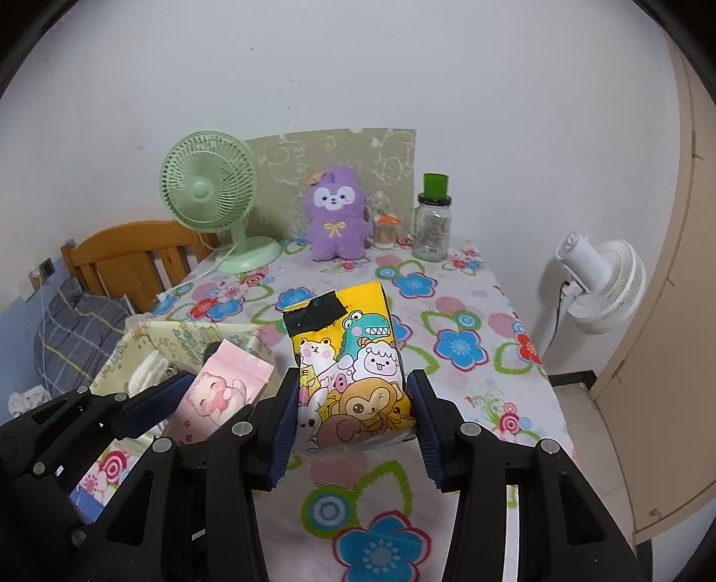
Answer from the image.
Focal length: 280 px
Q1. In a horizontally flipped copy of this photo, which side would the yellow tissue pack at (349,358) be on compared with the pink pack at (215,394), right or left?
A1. left

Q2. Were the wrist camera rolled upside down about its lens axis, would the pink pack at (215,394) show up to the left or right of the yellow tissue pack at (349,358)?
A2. right

